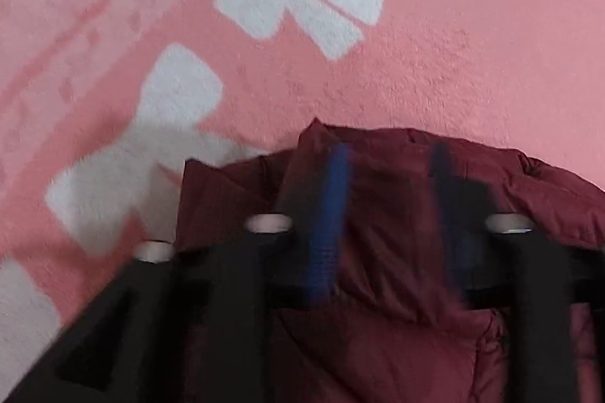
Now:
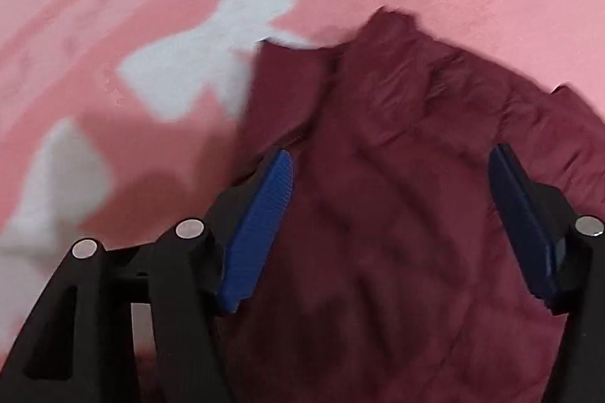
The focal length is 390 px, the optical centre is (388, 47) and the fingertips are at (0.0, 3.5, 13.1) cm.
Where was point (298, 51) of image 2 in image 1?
[222, 169]
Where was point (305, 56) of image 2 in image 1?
[229, 175]
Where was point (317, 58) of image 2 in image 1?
[247, 171]
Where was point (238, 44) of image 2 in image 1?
[161, 159]
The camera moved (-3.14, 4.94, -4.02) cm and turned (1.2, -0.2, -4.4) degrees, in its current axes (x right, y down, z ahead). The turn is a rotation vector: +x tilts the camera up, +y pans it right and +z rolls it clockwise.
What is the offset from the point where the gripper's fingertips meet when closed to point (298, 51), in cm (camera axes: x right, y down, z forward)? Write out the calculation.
In image 1: (222, 169)
Lens distortion: too large to triangulate
Depth ≈ 19.1 cm
Right of the camera = (x - centre x) × depth / focal length = (298 - 388) × 19.1 / 390 = -4.4 cm
Down from the camera = (y - centre y) × depth / focal length = (51 - 47) × 19.1 / 390 = 0.2 cm
From the fingertips = (right, down, depth) - fingertips = (-4.4, 0.2, 19.1) - (0.0, 3.5, 13.1) = (-4.4, -3.3, 6.0) cm
Between the fingers? no
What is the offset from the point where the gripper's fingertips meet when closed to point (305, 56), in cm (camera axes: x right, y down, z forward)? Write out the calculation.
In image 1: (229, 175)
Lens distortion: too large to triangulate
Depth ≈ 19.0 cm
Right of the camera = (x - centre x) × depth / focal length = (305 - 388) × 19.0 / 390 = -4.0 cm
Down from the camera = (y - centre y) × depth / focal length = (56 - 47) × 19.0 / 390 = 0.4 cm
From the fingertips = (right, down, depth) - fingertips = (-4.0, 0.4, 19.0) - (0.0, 3.5, 13.1) = (-4.0, -3.1, 5.9) cm
Between the fingers? no
